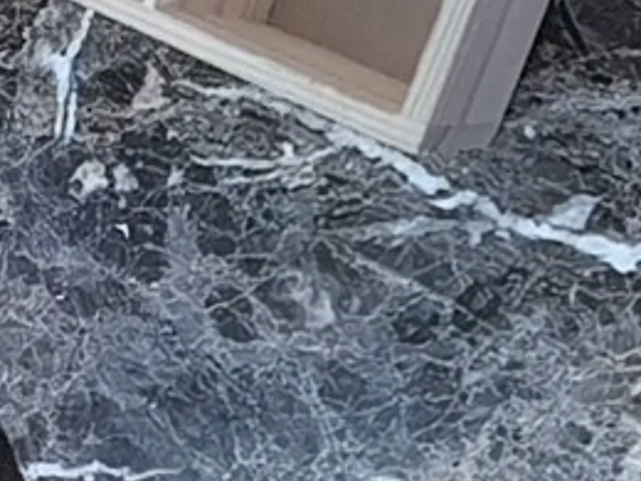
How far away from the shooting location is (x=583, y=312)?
0.209 meters

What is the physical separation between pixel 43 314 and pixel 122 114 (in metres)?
0.074

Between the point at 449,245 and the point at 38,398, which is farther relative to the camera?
the point at 38,398

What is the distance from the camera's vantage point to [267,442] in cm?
24.5

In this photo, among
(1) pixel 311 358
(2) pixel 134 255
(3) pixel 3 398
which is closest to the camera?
(1) pixel 311 358

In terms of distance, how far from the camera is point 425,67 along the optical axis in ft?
0.552

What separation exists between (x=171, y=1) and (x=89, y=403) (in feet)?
0.457

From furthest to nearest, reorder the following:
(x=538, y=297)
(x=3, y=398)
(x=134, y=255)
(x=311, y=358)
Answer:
(x=3, y=398)
(x=134, y=255)
(x=311, y=358)
(x=538, y=297)

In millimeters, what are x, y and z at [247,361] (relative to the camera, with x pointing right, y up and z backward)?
(-22, -36, -248)

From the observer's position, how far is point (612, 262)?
0.676 feet

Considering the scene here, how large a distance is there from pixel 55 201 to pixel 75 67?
0.046 m

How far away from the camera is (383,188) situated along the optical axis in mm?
232

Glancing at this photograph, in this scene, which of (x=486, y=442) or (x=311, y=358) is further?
(x=311, y=358)

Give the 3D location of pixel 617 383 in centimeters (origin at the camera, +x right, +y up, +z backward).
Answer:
(7.5, -3.7, -20.5)

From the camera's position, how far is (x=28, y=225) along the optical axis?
0.286m

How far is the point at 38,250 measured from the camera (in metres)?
0.283

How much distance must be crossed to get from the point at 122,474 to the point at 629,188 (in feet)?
0.595

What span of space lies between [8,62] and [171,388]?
0.438 ft

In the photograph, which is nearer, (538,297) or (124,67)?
(538,297)

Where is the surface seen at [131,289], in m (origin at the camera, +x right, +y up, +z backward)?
(-0.060, -0.016, -0.266)

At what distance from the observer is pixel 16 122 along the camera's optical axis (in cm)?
28.9

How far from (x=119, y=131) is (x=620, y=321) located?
0.165 meters

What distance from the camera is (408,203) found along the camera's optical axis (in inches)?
9.01
